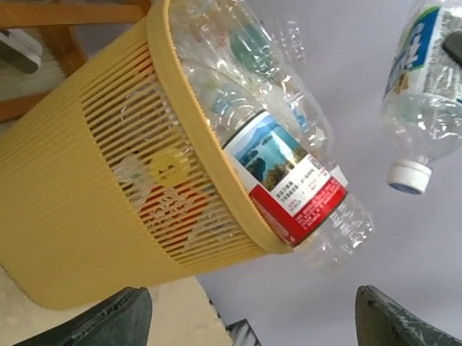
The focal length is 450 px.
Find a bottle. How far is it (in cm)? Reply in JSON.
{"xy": [435, 103], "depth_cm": 32.0}
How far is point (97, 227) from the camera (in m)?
0.39
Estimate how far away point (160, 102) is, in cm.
33.0
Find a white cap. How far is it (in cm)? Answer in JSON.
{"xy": [407, 174], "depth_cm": 33.3}
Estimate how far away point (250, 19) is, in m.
0.38
